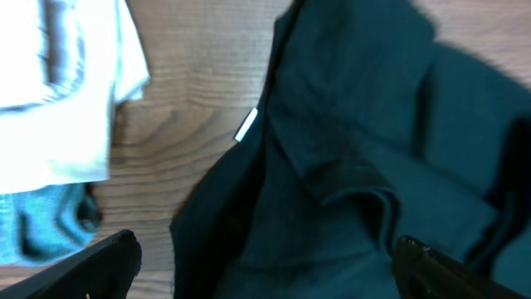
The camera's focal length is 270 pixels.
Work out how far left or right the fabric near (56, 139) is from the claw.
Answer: For the fabric near (56, 139): 12 cm to the left.
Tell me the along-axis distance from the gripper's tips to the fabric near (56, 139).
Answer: About 7 cm.
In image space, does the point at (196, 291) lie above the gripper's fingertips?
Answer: No.
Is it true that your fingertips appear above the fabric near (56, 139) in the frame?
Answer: No.
